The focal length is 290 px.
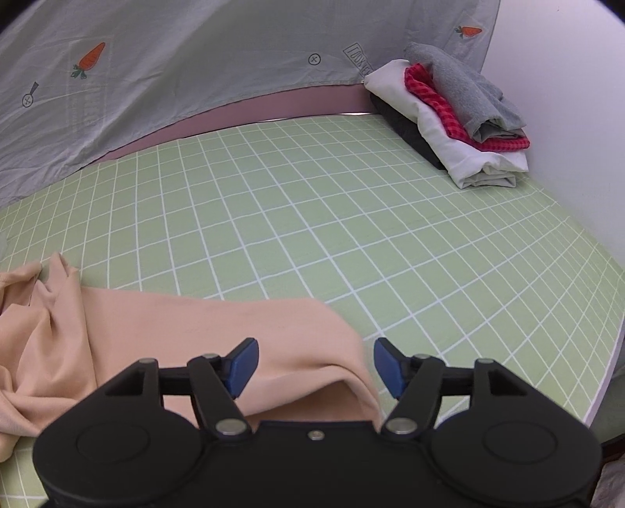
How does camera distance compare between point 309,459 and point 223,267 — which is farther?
point 223,267

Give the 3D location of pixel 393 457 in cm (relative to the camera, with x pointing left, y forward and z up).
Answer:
(-1.4, 4.6, -3.6)

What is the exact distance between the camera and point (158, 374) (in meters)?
0.076

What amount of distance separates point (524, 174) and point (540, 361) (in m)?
0.499

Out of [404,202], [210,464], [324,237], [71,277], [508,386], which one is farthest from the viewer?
[404,202]

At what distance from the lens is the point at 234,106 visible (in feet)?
1.514

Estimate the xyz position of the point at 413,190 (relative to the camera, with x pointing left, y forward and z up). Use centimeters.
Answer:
(-13.7, 39.2, 11.6)

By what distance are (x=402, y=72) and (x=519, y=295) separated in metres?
0.458

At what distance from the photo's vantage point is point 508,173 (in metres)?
0.441

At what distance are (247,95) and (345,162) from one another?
0.791ft

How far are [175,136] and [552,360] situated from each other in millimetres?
644

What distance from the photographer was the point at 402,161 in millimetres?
450

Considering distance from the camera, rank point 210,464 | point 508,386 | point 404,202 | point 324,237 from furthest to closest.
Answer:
point 404,202 → point 324,237 → point 508,386 → point 210,464

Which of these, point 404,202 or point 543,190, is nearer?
point 404,202

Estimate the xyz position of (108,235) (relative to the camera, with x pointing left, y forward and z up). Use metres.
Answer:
(0.250, 0.278, 0.042)

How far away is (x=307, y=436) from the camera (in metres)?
0.053

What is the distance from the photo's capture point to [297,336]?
0.209 m

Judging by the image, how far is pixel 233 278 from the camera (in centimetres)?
26.1

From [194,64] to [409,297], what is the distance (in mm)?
487

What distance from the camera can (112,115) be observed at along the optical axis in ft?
1.131

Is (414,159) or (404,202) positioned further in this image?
(414,159)

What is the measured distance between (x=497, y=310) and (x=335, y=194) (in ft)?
0.790

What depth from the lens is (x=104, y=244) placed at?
26.9 centimetres
